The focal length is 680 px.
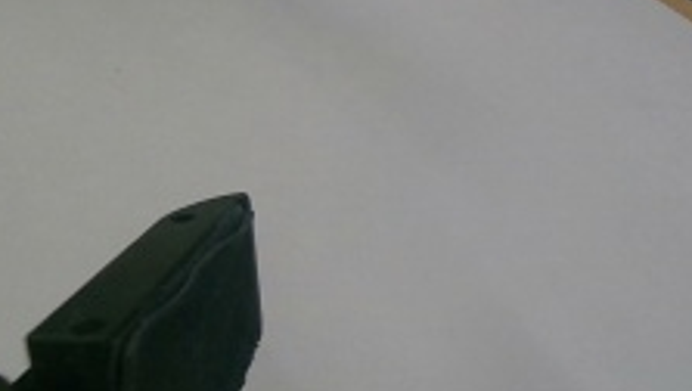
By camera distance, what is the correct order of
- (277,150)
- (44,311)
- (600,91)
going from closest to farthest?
(44,311), (277,150), (600,91)

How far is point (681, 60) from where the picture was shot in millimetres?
369

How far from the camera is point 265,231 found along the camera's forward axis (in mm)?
214

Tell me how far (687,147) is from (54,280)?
262 mm

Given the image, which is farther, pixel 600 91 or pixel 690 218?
pixel 600 91

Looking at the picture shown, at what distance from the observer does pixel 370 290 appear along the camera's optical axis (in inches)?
7.99

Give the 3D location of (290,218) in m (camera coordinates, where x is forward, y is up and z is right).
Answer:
(0.219, -0.007, -0.017)

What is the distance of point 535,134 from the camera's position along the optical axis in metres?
0.280

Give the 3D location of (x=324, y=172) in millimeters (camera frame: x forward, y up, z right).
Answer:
(238, 8, -7)

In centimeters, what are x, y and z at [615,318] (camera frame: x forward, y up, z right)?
(21.0, -4.0, 8.8)

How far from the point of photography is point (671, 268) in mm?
233

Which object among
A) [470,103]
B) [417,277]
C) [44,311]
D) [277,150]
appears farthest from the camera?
[470,103]

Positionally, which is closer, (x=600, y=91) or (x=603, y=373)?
(x=603, y=373)

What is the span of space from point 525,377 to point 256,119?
0.132 metres

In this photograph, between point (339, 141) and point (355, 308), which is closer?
point (355, 308)

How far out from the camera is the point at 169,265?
81 mm

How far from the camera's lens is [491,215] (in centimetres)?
23.7

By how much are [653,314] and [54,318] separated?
19.6cm

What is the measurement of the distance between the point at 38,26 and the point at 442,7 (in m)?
0.185

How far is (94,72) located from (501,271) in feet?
0.521

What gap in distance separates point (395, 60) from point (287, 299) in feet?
0.473

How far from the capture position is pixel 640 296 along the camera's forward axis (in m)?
0.220

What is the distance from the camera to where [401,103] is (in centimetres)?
27.8
